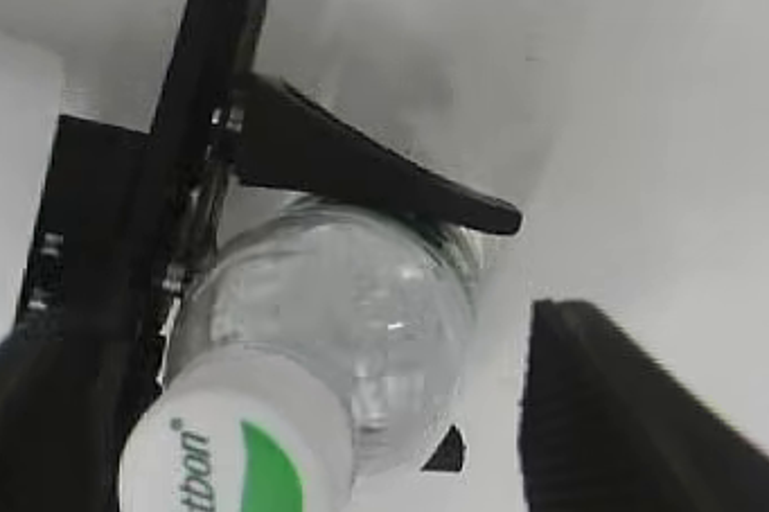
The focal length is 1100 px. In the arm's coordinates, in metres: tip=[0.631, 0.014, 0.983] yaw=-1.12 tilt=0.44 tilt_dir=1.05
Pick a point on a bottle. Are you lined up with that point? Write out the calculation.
Bottle: at (350, 310)
Where the gripper would land: (442, 233)
Gap right in the image ≈ -0.013 m
Gap up in the image ≈ -0.010 m
Image right, in the arm's axes = (cos(yaw), sin(yaw)) = (cos(-1.12), sin(-1.12)) = (0.436, -0.900)
Image up, in the arm's axes = (-sin(yaw), cos(yaw)) = (0.900, 0.436)
Move = gap right * image right + gap up * image up = -0.013 * (0.436, -0.900) + (-0.010) * (0.900, 0.436) = (-0.015, 0.007) m
Target = tip + move = (0.631, 0.014) + (-0.015, 0.007) = (0.616, 0.021) m
Length of the move = sqrt((-0.015)^2 + 0.007^2) = 0.017 m
Lined up (within 0.02 m)? 0.017 < 0.02, so yes
